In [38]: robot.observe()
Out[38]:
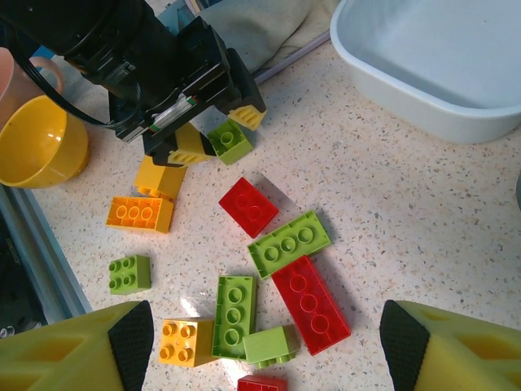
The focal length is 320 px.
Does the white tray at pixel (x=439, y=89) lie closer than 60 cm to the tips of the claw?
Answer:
Yes.
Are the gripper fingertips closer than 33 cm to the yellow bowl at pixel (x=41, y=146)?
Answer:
No.
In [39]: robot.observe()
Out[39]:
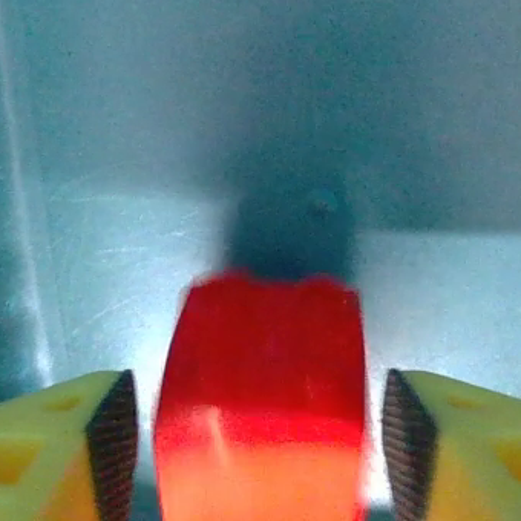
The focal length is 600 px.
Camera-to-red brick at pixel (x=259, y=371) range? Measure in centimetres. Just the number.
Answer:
8.7
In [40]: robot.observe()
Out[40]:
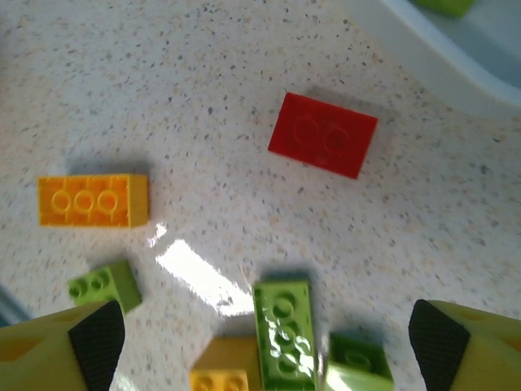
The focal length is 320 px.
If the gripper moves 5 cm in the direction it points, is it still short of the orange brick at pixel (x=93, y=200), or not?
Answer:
Yes.
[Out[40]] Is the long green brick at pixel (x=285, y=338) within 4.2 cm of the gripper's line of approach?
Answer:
No.
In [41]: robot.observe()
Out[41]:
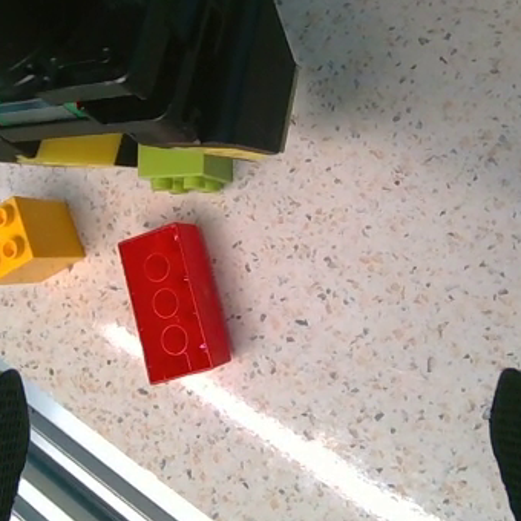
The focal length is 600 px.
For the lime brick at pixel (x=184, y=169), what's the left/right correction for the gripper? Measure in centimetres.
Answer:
left 3.0
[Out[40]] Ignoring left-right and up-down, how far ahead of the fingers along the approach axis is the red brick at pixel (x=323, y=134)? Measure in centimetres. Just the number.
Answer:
9.0
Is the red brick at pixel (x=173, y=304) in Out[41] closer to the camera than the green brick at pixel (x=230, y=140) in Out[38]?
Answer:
Yes.
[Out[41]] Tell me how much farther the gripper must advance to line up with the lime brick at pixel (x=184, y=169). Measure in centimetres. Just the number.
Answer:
16.0
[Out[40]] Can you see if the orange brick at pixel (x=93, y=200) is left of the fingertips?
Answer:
Yes.
